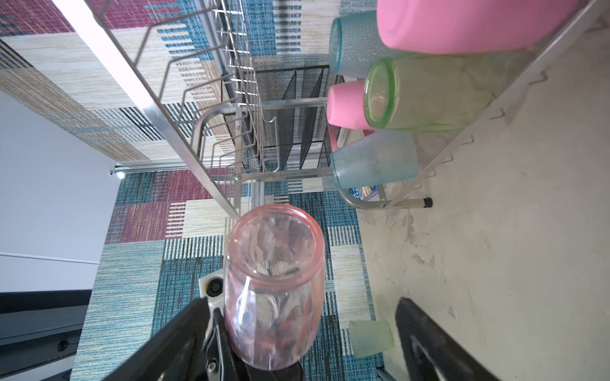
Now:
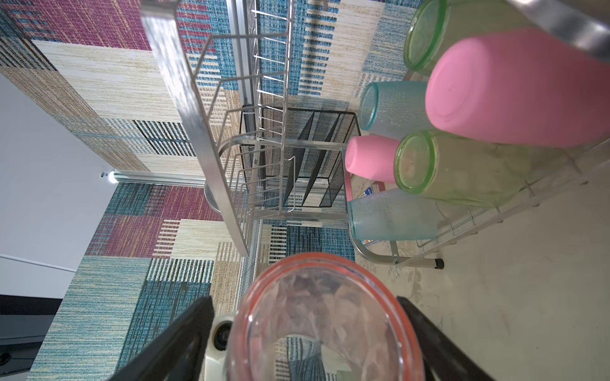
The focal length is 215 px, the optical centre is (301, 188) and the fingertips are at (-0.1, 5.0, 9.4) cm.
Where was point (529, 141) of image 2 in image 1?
[482, 43]
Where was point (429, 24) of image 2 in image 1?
out of view
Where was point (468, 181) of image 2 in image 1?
[435, 103]
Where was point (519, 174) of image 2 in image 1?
[487, 88]
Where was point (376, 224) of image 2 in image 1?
[358, 169]
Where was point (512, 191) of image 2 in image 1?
[480, 107]
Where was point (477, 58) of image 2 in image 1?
out of view
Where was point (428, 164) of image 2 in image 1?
[388, 91]
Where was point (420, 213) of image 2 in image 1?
[400, 151]
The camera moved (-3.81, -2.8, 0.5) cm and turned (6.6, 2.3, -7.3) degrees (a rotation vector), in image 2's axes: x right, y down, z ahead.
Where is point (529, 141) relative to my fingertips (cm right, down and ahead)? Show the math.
Match in image 1: (482, 43)
Lens distortion: small
Corrected for the turn = (482, 43) rotated by (-6.6, -2.3, 7.3) degrees = (471, 101)
Shift in x = 471 − 529 = -58 px
Pixels from centre = 471 − 301 = 170 px
Depth = (focal length × move right − pixels from centre × move ahead) / shift = (215 × (-3.81) − 170 × 0.5) / (-58) = (-819.15 − 85) / (-58) = -904.15 / (-58) = 15.6 cm
Right of the camera ≈ 16.6 cm
Down from the camera ≈ -3.2 cm
From the fingertips = (right, down, depth) − fingertips = (16.6, -3.2, 15.6) − (-0.1, 5.0, 9.4) = (16.7, -8.2, 6.2) cm
Is that point where the fingertips would close? no
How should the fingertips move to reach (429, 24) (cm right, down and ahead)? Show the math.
Match in image 1: out of view, so can't triangulate
Estimated depth ≈ 20.3 cm
Right of the camera ≈ 12.1 cm
Down from the camera ≈ -14.5 cm
From the fingertips = (right, down, depth) − fingertips = (12.1, -14.5, 20.3) − (-0.1, 5.0, 9.4) = (12.2, -19.5, 10.9) cm
Is that point where the fingertips would close? no
